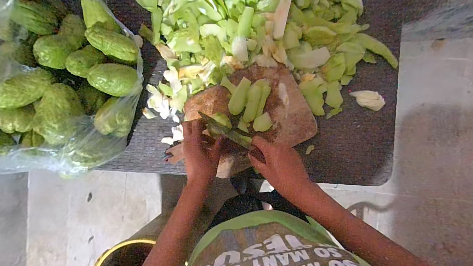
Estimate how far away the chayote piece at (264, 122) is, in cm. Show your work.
Endpoints: (253, 129), (270, 118)
True span: about 5.3 cm
Apparent span = sqrt((270 - 253)^2 + (129 - 118)^2) = 20 px
Focal length: about 200 px
Distance from the camera = focal length * true span / apparent span = 200 * 5.3 / 20 = 53.0 cm
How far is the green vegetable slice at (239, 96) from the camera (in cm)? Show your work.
Endpoints: (246, 78), (232, 114)
True span: about 9.8 cm
Apparent span = sqrt((246 - 232)^2 + (114 - 78)^2) = 39 px
Distance from the camera = focal length * true span / apparent span = 200 * 9.8 / 39 = 50.3 cm
